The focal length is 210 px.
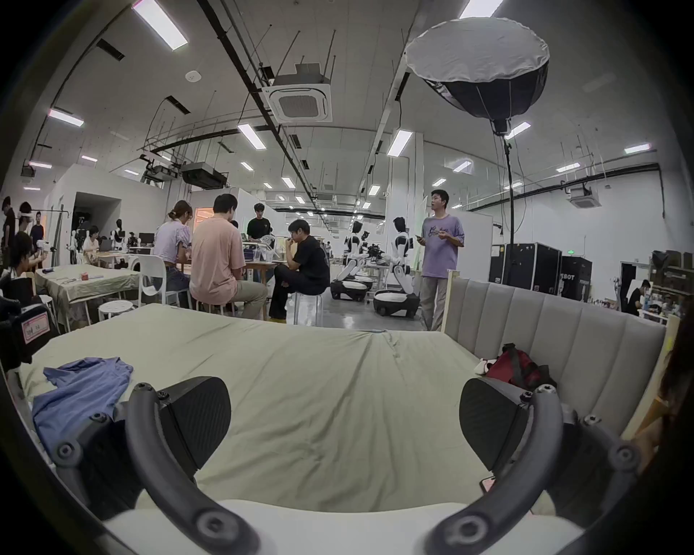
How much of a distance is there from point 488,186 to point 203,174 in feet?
33.227

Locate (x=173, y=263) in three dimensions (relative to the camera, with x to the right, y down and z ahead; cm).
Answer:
(-155.4, -12.8, 141.2)

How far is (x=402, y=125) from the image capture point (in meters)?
4.987

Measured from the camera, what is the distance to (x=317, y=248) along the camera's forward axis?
2.047m

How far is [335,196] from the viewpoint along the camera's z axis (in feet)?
26.546

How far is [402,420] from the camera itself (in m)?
0.451

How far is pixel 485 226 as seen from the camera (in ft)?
9.236

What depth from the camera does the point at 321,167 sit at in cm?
729.9

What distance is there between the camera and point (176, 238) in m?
1.403

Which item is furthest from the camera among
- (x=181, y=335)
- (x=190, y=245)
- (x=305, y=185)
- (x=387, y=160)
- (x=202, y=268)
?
(x=305, y=185)

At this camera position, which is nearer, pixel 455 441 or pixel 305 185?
pixel 455 441

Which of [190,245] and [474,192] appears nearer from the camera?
[190,245]

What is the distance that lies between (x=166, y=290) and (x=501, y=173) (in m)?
9.585

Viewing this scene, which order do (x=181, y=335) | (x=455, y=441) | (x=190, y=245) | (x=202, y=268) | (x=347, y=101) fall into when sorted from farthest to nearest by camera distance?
1. (x=347, y=101)
2. (x=190, y=245)
3. (x=202, y=268)
4. (x=181, y=335)
5. (x=455, y=441)

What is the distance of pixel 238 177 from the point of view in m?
6.592

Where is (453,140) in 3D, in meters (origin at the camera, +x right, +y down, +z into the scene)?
(3.418, -4.420, 5.099)

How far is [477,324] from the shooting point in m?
0.830

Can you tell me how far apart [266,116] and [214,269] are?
3613mm

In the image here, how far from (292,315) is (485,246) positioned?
3126 mm

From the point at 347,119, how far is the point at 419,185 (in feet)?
9.678

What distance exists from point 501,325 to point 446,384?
33.7 centimetres

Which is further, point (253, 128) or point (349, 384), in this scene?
point (253, 128)

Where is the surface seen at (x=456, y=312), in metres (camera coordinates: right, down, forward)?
(0.610, 0.190, 1.032)
